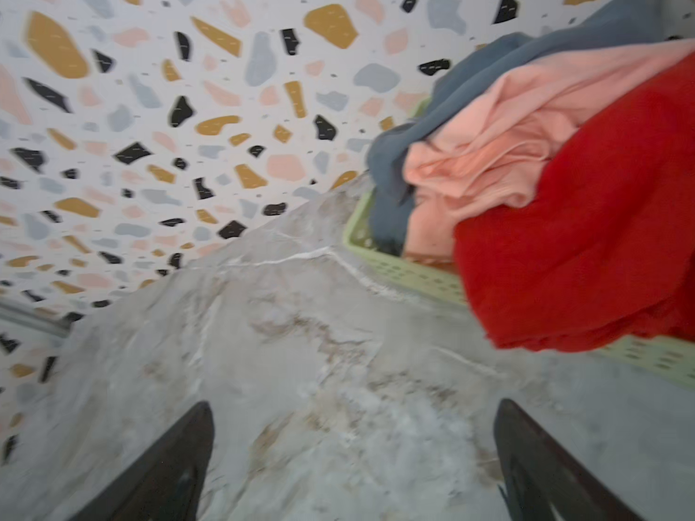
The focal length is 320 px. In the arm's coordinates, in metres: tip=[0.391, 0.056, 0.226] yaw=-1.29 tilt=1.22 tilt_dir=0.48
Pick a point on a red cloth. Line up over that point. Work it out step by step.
Red cloth: at (659, 238)
Going straight down, the gripper lands at: (487, 477)
Offset right in the picture ≈ 0.129 m
Offset up in the picture ≈ 0.078 m
Picture right, in the arm's axes = (cos(yaw), sin(yaw)) = (cos(-1.29), sin(-1.29)) = (0.277, -0.961)
Picture up, in the arm's axes = (-sin(yaw), cos(yaw)) = (0.961, 0.277)
Move = offset right × picture right + offset up × picture up = 0.129 × (0.277, -0.961) + 0.078 × (0.961, 0.277) = (0.111, -0.102) m
Target = tip + move = (0.391, 0.056) + (0.111, -0.102) = (0.502, -0.046) m
Distance to move = √(0.111² + (-0.102)²) = 0.151 m
Lined up before moving (within 0.02 m)? 0.151 ≥ 0.02, so no
